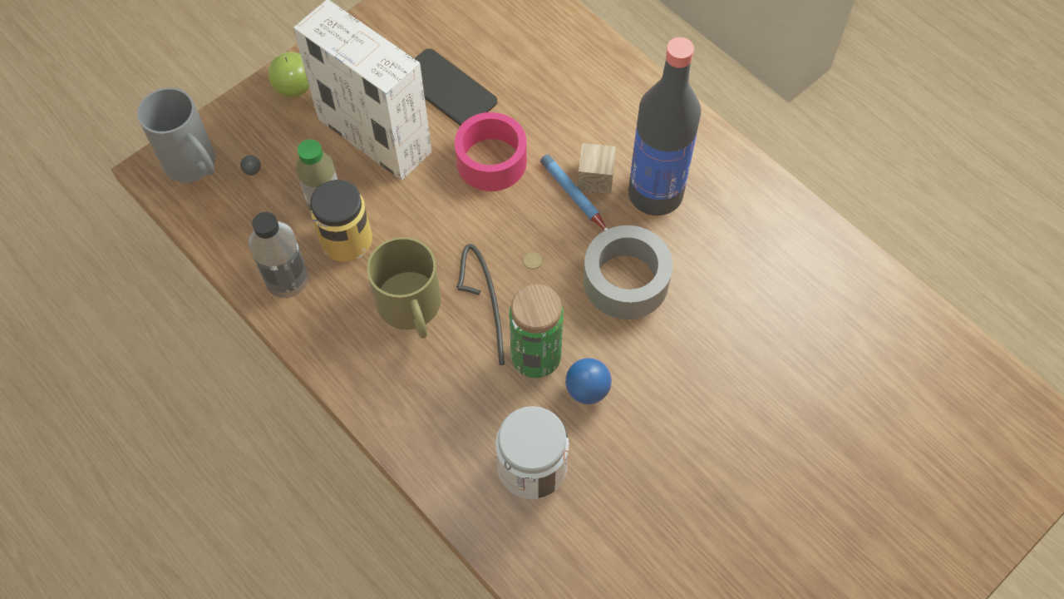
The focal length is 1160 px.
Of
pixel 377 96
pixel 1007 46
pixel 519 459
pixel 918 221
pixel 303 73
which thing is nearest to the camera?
pixel 519 459

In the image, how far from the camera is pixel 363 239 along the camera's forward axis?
1511 mm

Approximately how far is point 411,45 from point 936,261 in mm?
1313

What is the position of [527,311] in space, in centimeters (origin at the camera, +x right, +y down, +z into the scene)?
(-0.5, 1.4, 134.6)

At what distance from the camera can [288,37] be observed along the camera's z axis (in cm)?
274.4

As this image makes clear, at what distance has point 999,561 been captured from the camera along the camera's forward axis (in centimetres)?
135.3

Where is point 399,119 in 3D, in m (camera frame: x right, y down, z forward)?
(-0.170, -0.231, 1.491)

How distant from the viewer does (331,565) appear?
216.6 cm

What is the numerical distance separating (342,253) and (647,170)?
409 mm

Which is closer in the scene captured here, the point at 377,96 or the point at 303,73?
the point at 377,96

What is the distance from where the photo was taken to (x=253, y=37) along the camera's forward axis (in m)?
2.745

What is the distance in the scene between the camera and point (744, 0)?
2.540m

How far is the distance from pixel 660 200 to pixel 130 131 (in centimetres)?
154.6

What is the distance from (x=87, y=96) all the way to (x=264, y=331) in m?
1.445

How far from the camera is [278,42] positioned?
2.738 meters

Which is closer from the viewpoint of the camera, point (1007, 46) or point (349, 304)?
point (349, 304)

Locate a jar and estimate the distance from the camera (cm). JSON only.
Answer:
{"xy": [341, 220], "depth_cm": 145.0}

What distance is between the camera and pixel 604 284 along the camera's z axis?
146.8 centimetres
